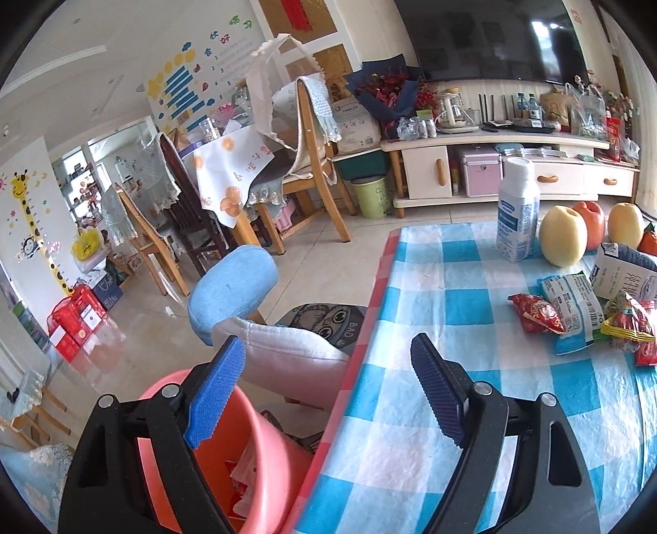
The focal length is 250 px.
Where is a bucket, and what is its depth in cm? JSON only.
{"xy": [370, 189], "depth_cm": 138.6}
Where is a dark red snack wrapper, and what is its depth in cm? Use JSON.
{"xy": [539, 316], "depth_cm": 17.4}
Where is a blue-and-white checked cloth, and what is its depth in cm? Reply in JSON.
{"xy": [389, 466], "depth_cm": 14.9}
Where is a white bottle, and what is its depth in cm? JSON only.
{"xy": [518, 203], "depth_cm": 22.9}
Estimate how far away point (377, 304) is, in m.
0.305
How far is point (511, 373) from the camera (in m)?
0.172
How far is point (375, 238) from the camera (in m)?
1.328
